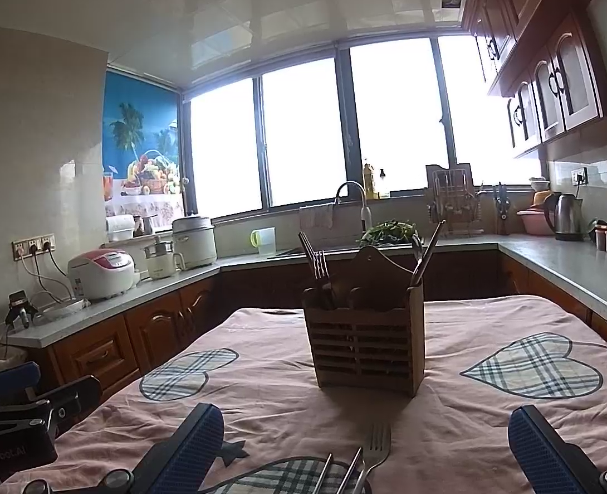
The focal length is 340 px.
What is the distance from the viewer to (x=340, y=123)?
2332mm

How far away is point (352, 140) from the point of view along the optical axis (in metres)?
2.305

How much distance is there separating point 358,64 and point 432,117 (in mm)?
679

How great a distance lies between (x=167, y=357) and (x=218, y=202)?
156.4 cm

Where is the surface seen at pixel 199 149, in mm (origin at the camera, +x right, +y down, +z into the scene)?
(-887, -837, 2731)

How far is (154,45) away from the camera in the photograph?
185.1 cm

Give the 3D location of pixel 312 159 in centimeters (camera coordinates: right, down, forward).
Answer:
(5.1, -63.5, 243.4)

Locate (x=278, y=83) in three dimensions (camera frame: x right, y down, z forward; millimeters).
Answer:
(-240, -1280, 2470)

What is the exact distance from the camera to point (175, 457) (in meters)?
0.077

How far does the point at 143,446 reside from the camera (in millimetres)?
344

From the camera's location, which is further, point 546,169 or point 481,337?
point 546,169

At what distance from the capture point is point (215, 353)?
25.22 inches

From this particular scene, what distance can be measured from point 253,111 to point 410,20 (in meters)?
1.328

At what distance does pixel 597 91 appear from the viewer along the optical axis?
27.17 inches

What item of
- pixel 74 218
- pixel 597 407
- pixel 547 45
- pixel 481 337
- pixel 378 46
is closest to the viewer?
pixel 597 407

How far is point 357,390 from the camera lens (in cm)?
42.3

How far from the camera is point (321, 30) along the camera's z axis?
2072 millimetres

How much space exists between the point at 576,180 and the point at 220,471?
6.599ft

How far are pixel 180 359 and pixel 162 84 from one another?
257.3 centimetres

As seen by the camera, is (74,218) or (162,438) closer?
(162,438)

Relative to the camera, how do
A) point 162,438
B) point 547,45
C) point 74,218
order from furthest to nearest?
point 74,218
point 547,45
point 162,438

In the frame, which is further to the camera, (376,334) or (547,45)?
(547,45)

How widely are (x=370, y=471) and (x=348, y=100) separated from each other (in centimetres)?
240.1
